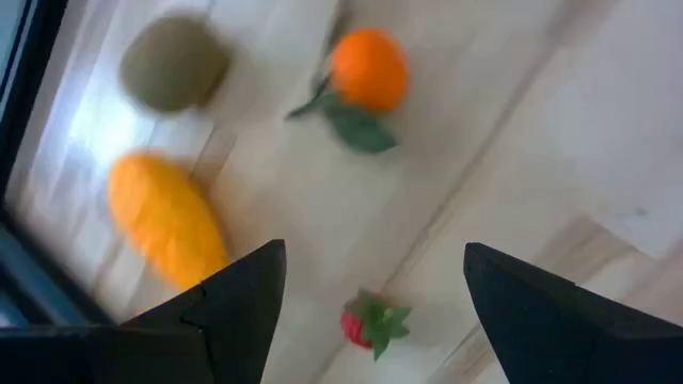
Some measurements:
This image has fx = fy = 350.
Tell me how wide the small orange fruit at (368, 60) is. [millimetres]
That'd be about 41 mm.
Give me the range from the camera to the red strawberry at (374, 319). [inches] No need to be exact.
I'd estimate 8 in.
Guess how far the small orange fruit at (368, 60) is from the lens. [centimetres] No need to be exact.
About 18 cm from the camera.
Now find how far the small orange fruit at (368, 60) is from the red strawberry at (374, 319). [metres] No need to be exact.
Approximately 0.14 m.
